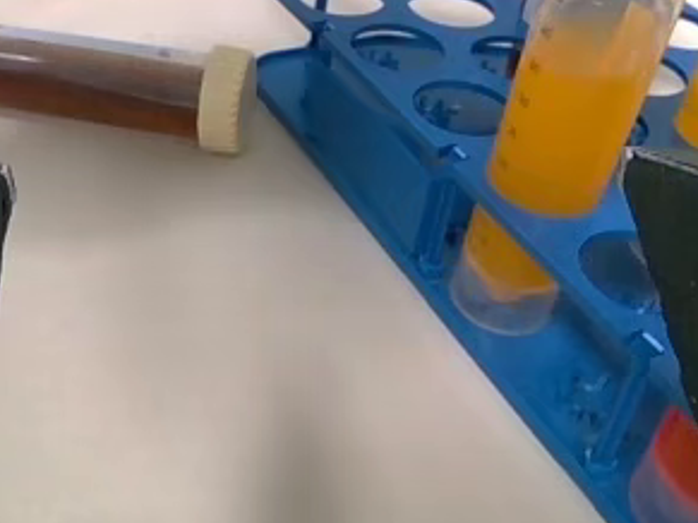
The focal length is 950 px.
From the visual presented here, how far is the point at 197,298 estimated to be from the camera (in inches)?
9.67

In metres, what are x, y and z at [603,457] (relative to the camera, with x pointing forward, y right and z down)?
(0.215, 0.054, 0.041)

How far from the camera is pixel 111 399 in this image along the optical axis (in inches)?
8.53

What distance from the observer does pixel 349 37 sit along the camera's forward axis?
0.889 feet

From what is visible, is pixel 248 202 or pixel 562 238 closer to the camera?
pixel 562 238

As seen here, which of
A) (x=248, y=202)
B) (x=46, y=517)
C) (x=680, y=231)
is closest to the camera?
(x=680, y=231)

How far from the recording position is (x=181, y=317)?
24.0cm

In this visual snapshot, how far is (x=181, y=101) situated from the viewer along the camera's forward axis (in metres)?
0.284

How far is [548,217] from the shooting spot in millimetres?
224

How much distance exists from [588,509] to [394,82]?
0.380ft

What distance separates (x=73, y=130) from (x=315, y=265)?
0.094 metres

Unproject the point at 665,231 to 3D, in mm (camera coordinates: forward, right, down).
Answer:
(100, 31, -3)

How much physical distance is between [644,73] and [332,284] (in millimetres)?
95

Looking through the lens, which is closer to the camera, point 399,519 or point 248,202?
point 399,519

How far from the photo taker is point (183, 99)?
28.4 cm

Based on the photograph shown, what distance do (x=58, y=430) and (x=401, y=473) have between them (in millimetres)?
76

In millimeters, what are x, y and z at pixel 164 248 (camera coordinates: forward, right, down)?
(257, -51, -4)

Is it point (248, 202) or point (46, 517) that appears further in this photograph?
point (248, 202)

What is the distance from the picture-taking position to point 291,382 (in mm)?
230

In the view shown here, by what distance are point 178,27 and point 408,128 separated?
136 millimetres

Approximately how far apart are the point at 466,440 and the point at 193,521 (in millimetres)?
67

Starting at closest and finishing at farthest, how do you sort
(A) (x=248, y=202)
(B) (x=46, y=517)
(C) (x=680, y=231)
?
(C) (x=680, y=231), (B) (x=46, y=517), (A) (x=248, y=202)

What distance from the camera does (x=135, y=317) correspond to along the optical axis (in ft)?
0.778
